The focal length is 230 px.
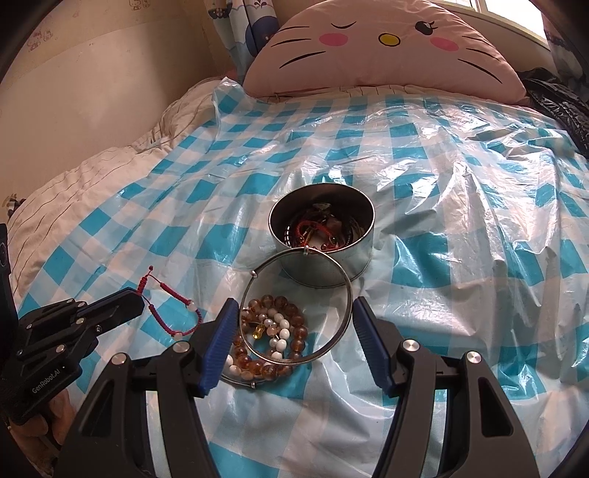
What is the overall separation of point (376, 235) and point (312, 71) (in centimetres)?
73.5

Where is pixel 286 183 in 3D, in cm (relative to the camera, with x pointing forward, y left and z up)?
(30.6, 1.3, 8.8)

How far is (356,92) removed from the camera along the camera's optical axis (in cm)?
61.9

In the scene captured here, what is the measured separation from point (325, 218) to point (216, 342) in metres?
0.18

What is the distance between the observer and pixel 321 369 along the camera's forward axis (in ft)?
0.47

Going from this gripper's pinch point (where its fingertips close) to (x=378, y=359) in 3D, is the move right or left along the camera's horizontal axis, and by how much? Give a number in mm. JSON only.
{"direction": "right", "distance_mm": 30}

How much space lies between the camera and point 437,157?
0.884 ft

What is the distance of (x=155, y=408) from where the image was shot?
0.375ft

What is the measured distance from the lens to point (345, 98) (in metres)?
0.61

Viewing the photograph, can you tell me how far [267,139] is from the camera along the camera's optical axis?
500 millimetres

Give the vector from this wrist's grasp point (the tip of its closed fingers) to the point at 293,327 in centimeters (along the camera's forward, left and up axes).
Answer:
(4.5, 0.3, -2.9)

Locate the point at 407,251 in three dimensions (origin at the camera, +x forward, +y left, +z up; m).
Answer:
(0.196, -0.105, -0.004)

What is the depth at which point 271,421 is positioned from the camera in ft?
0.39

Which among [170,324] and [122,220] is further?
[122,220]

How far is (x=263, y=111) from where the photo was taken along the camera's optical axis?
0.67 meters

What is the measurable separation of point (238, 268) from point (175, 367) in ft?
0.56

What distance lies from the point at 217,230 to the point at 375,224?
188 millimetres

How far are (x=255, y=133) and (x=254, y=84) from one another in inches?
14.45

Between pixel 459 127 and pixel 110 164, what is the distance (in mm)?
855

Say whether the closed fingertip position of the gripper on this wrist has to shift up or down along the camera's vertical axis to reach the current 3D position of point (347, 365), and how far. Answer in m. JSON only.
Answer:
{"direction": "down", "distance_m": 0.049}

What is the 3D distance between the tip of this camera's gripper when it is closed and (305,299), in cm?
7.1

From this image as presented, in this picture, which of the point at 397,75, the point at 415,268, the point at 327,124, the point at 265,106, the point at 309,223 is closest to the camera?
the point at 415,268

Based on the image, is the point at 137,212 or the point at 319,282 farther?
the point at 137,212

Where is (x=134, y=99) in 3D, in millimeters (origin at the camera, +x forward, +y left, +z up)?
(574, 634, 580)

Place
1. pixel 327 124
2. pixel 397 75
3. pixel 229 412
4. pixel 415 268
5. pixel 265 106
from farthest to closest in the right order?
pixel 265 106 → pixel 397 75 → pixel 327 124 → pixel 415 268 → pixel 229 412

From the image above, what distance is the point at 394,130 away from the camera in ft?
1.27
